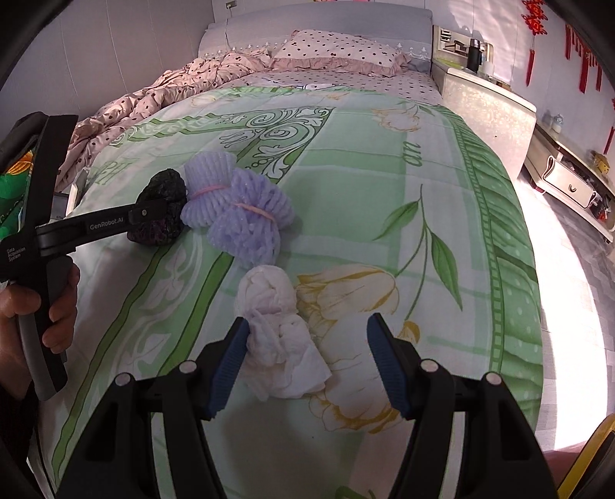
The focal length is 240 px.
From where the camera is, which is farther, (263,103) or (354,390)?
(263,103)

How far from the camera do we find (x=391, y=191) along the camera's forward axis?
0.209 metres

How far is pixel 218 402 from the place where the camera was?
6.8 cm

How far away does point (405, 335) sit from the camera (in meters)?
0.130

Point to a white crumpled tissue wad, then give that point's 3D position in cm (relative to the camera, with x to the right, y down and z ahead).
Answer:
(277, 338), at (-1.5, 3.9, 11.4)

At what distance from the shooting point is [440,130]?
11.17 inches

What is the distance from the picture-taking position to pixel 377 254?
168 mm

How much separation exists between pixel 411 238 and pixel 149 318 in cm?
22.7

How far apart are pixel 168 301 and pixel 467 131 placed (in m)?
0.484

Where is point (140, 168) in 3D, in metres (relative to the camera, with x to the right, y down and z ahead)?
(-0.318, -0.177, 0.340)

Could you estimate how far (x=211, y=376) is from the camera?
7.2cm

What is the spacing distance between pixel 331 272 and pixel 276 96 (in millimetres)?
553

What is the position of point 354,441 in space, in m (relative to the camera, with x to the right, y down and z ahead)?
(0.025, 0.097, 0.098)

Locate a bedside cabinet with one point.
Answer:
[488, 104]

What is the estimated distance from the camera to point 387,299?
14.6 centimetres

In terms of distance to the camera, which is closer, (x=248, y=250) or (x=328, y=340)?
(x=328, y=340)

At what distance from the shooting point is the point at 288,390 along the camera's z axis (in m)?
0.111

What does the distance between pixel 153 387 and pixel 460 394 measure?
0.365 feet

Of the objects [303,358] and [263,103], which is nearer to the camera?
[303,358]
